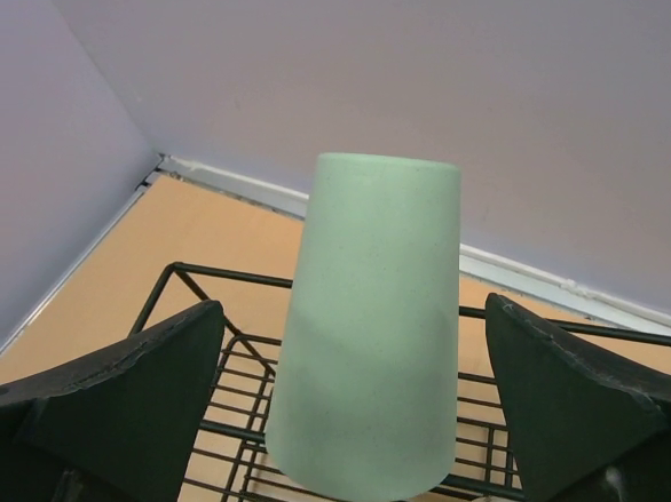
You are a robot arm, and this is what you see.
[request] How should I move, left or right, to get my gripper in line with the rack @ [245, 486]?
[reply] left
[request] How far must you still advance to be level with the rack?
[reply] about 0.016 meters
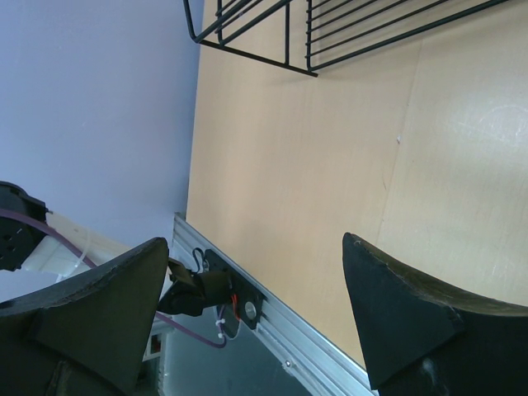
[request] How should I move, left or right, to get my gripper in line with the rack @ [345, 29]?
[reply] right
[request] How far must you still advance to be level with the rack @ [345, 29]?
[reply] about 0.304 meters
